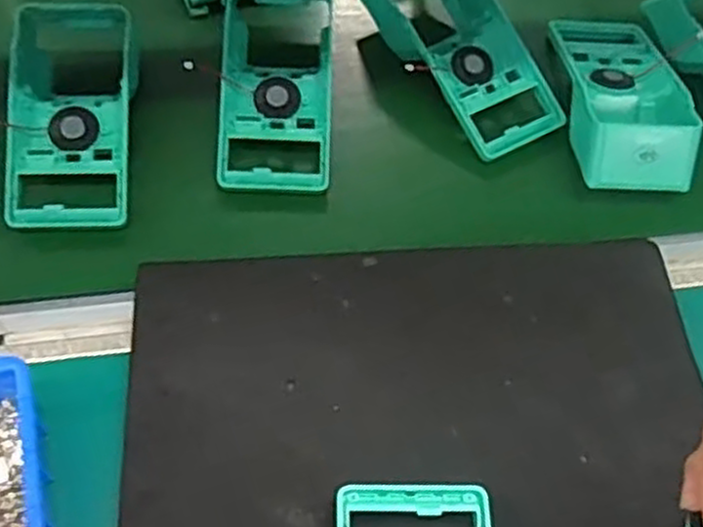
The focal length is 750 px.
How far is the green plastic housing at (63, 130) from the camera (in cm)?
54.7
